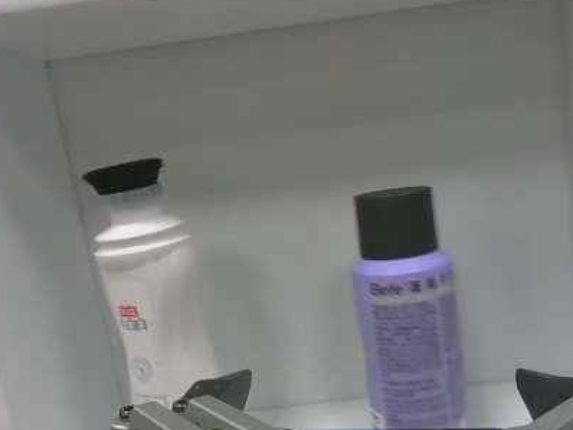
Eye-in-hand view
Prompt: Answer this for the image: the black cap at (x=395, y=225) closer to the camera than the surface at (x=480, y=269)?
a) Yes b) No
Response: a

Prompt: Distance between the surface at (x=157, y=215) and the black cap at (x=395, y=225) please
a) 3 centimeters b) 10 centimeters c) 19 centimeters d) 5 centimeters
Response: b

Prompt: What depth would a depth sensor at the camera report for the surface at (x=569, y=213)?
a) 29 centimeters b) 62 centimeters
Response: a

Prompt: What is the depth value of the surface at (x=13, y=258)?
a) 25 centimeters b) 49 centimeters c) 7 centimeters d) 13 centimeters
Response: a

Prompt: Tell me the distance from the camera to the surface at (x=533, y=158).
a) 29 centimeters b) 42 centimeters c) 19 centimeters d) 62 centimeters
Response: a

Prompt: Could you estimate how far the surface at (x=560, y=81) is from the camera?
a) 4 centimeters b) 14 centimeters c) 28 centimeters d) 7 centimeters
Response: c

